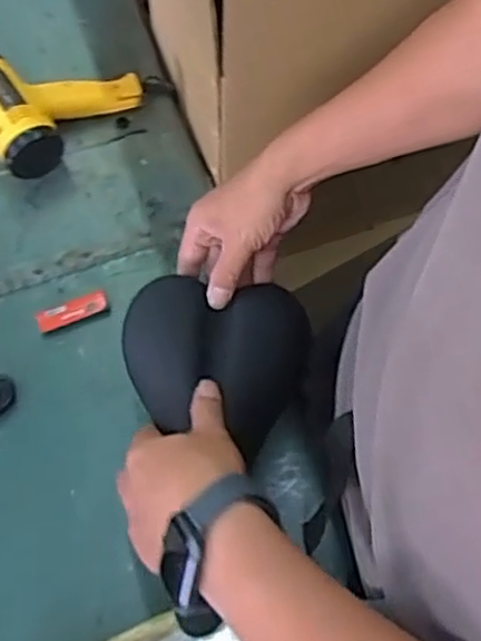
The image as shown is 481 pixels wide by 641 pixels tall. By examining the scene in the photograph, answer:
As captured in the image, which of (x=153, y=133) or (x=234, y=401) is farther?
(x=153, y=133)

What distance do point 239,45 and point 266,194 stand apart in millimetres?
163

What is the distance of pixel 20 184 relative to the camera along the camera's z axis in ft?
2.76

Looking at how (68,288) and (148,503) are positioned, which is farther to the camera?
(68,288)

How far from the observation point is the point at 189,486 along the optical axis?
495mm

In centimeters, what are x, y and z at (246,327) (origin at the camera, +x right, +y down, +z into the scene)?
(0.5, 0.1, 62.9)

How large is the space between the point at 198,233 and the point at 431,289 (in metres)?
0.34

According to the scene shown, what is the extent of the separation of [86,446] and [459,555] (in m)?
0.47

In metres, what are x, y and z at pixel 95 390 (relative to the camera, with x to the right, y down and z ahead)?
(-0.147, 0.064, 0.770)

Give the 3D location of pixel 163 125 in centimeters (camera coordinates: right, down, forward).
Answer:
(-9.9, -24.9, 89.5)

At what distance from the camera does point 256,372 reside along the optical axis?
61.9cm

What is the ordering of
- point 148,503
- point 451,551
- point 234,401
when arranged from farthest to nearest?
point 234,401, point 148,503, point 451,551

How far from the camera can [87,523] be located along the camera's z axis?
0.73 meters

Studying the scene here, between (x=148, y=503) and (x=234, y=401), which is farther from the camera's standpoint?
(x=234, y=401)

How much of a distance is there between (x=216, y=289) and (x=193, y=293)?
0.073 ft

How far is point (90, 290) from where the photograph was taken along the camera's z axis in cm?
79.4

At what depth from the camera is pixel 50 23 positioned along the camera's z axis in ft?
3.01

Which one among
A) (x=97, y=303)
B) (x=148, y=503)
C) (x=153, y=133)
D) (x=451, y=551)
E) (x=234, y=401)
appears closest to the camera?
(x=451, y=551)

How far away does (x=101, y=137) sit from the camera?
34.32 inches

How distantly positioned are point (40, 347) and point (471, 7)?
1.761ft

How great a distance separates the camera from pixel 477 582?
1.171ft

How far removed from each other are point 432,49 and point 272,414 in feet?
1.02

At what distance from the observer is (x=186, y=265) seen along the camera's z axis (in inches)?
25.76
